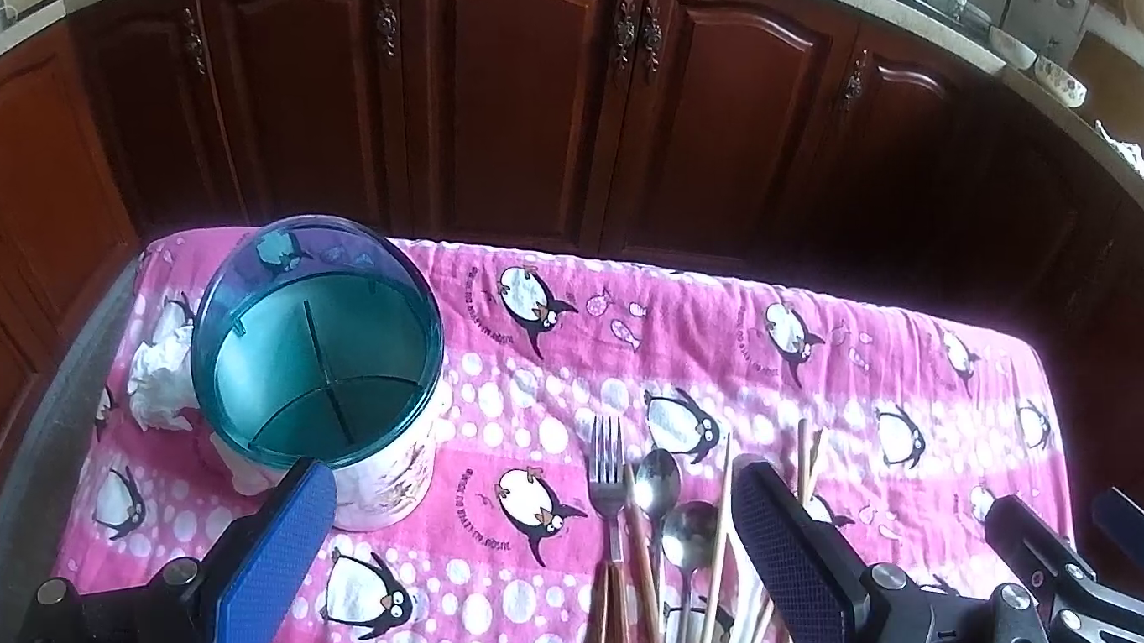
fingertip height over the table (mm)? 170 mm
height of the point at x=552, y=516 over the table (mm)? 0 mm
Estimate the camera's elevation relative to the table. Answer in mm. 291 mm
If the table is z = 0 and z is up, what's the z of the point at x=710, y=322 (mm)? 44 mm
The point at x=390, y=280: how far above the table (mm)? 116 mm
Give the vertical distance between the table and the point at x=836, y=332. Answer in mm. 45 mm
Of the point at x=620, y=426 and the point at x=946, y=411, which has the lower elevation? the point at x=620, y=426
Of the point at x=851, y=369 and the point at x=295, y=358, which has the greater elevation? the point at x=295, y=358
